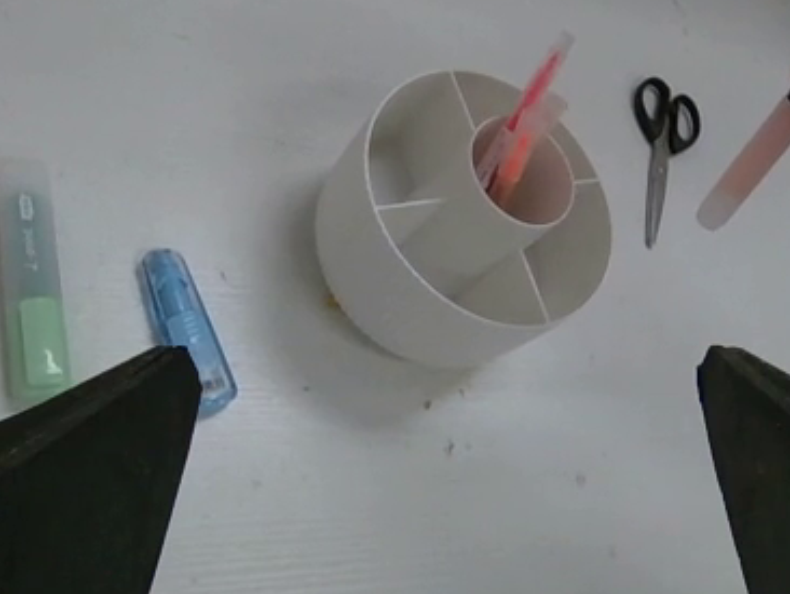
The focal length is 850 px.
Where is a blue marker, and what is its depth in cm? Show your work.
Location: (180, 318)
Opposite edges: (150, 251), (219, 412)
Apparent size = √((219 − 150)² + (412 − 251)²) = 175 px
Real size ≈ 8.6 cm
Depth = focal length × real size / apparent size = 850 × 8.6 / 175 = 41.8 cm
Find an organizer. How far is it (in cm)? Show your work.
Location: (419, 227)
Opposite edges: (353, 142), (570, 313)
Apparent size = √((570 − 353)² + (313 − 142)²) = 276 px
Real size ≈ 14.2 cm
Depth = focal length × real size / apparent size = 850 × 14.2 / 276 = 43.7 cm
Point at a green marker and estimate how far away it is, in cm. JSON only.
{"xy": [31, 286], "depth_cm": 37.6}
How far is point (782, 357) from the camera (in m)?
0.645
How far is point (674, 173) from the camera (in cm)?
66.4
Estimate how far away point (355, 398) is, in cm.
45.0
